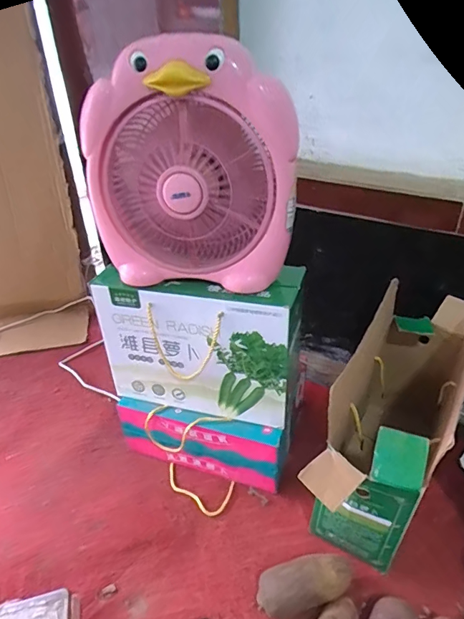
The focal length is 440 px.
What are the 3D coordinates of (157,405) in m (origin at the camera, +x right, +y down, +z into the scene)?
(-0.150, 0.194, 0.890)

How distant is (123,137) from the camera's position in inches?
27.63

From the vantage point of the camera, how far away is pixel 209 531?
0.815 metres

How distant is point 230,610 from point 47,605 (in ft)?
0.921

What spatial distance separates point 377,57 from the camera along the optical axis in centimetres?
100.1

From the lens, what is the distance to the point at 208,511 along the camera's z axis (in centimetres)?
83.8

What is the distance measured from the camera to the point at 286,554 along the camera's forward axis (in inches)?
30.48

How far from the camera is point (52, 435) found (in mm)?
1024

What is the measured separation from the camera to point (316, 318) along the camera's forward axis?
3.682ft

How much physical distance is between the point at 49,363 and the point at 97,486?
463 mm

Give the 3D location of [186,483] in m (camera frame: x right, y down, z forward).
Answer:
(-0.092, 0.351, 0.887)

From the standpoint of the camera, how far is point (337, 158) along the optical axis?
1.025 metres

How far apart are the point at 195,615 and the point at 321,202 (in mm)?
810

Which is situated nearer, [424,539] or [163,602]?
[163,602]

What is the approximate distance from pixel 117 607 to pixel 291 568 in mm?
291

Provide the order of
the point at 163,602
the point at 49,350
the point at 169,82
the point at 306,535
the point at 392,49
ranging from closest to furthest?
the point at 169,82, the point at 163,602, the point at 306,535, the point at 392,49, the point at 49,350

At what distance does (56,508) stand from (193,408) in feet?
1.082

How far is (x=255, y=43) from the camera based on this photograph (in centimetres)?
91.6

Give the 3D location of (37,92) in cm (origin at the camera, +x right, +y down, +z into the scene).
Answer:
(-47.1, -52.5, 106.3)

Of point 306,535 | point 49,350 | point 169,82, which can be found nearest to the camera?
point 169,82

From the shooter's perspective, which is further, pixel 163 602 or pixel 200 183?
pixel 163 602

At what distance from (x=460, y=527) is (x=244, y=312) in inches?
22.49

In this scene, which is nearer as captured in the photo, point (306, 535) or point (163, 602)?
point (163, 602)
